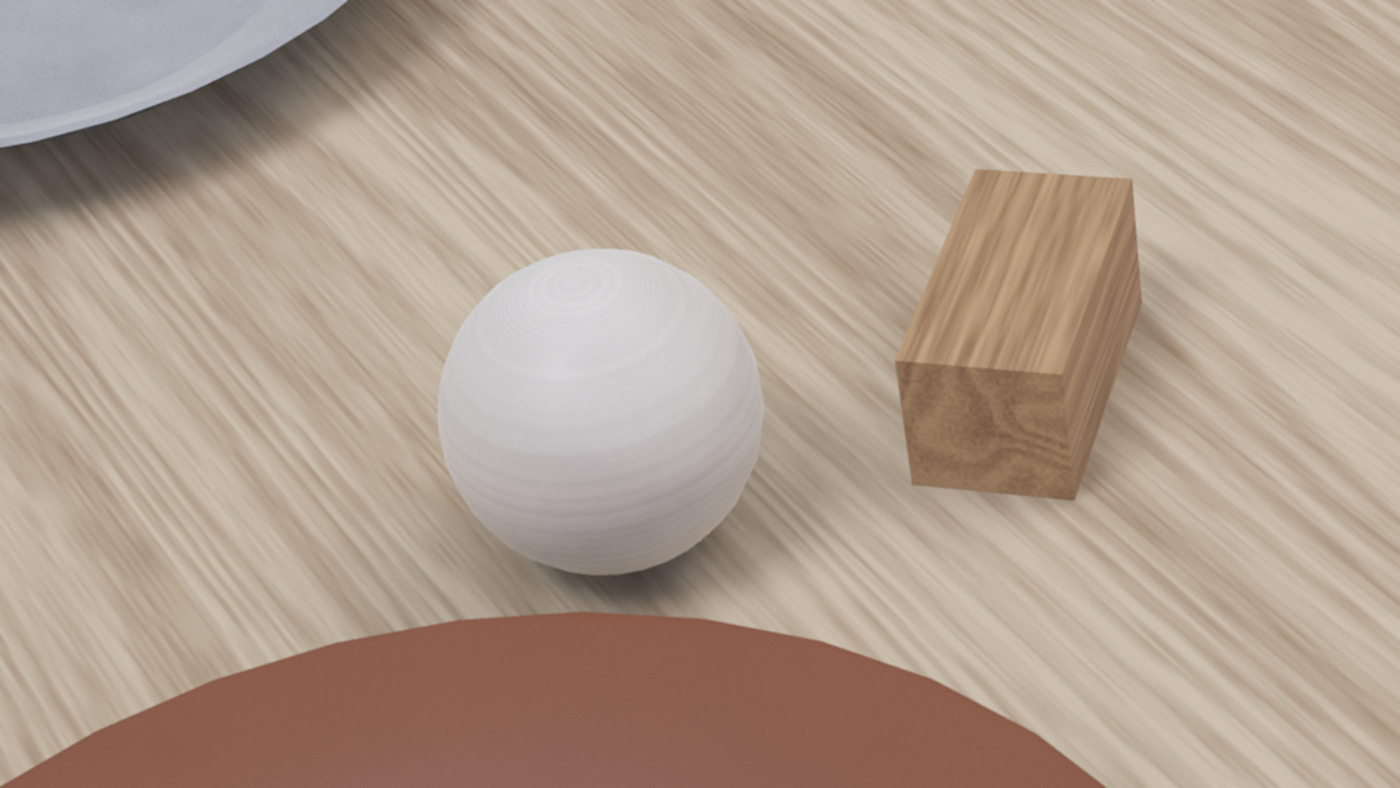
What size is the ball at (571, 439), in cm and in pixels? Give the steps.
Real size ≈ 5.5 cm
Endpoints: (485, 526), (715, 296)
Size in pixels = sqrt((715 - 485)^2 + (526 - 296)^2) = 325 px
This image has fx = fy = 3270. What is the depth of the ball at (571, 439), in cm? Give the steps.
Depth = focal length * real size / size in pixels = 3270 * 5.5 / 325 = 55.3 cm
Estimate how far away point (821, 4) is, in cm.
70.3
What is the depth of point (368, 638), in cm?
53.9
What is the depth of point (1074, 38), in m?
0.679
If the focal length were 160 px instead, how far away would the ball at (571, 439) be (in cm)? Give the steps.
Depth = focal length * real size / size in pixels = 160 * 5.5 / 325 = 2.7 cm
